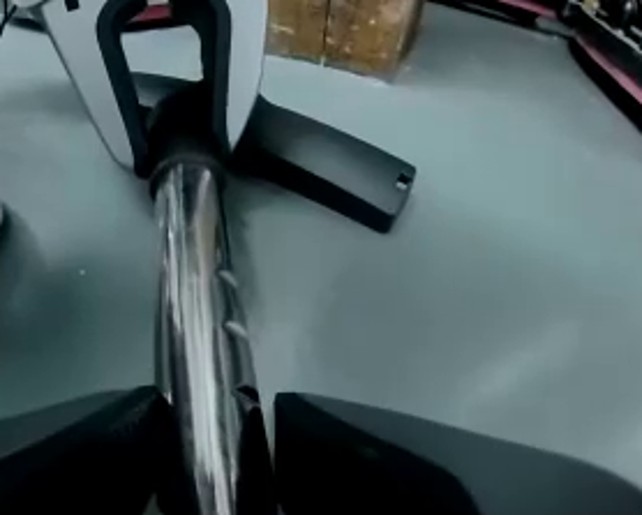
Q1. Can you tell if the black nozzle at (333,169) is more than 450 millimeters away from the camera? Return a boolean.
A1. False

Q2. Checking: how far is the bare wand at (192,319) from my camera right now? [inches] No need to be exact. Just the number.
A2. 4

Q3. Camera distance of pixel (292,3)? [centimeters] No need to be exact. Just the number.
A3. 31

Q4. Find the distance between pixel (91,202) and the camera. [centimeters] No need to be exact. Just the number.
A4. 18

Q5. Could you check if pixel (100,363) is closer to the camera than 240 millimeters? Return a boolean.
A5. True

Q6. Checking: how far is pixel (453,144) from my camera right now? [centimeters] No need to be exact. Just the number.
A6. 29

